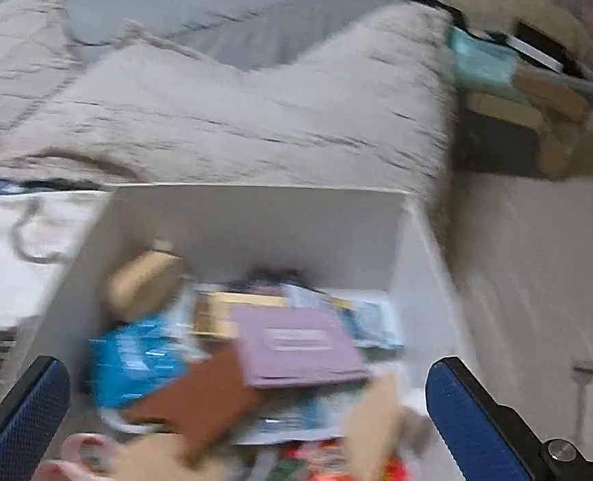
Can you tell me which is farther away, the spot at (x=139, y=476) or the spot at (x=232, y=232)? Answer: spot at (x=232, y=232)
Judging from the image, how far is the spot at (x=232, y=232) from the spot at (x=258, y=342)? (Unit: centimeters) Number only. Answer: 13.2
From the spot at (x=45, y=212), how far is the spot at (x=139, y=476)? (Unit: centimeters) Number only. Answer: 37.7
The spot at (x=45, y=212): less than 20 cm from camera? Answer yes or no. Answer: No
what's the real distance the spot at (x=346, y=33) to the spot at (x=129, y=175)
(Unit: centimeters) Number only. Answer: 36.9
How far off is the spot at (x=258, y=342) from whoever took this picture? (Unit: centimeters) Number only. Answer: 27.2
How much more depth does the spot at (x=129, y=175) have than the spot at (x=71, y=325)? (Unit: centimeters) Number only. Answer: 19.9
